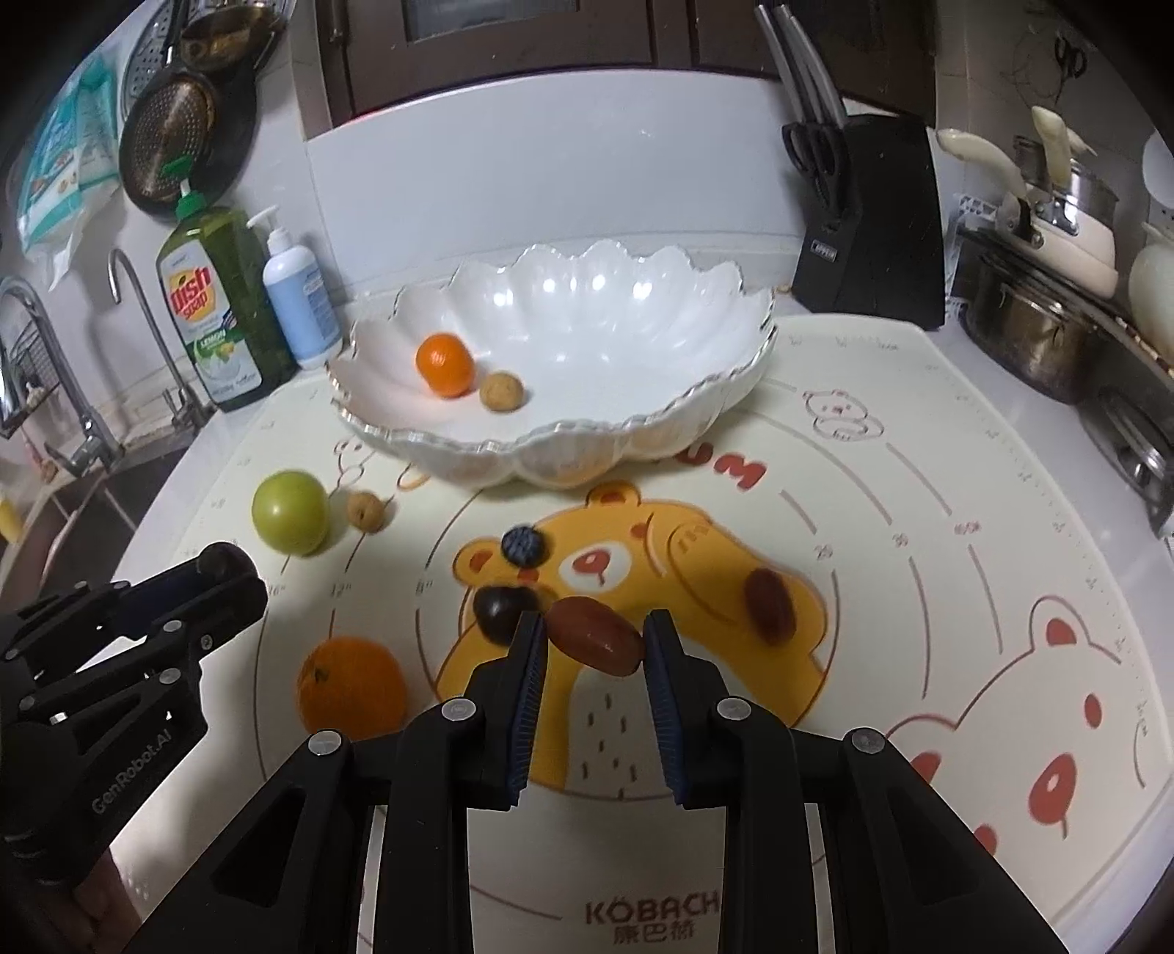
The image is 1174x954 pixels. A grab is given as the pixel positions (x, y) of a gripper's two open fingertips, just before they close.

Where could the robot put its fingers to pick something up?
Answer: [[482, 567], [566, 540]]

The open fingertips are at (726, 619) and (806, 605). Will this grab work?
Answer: Yes

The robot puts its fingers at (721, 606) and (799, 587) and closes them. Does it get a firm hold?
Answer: Yes

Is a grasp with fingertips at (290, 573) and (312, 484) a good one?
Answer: Yes

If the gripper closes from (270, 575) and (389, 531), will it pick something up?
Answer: No

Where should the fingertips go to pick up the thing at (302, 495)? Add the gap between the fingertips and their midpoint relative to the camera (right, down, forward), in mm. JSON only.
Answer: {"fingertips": [[254, 552], [349, 498]], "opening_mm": 69, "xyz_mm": [-167, 12, 218]}

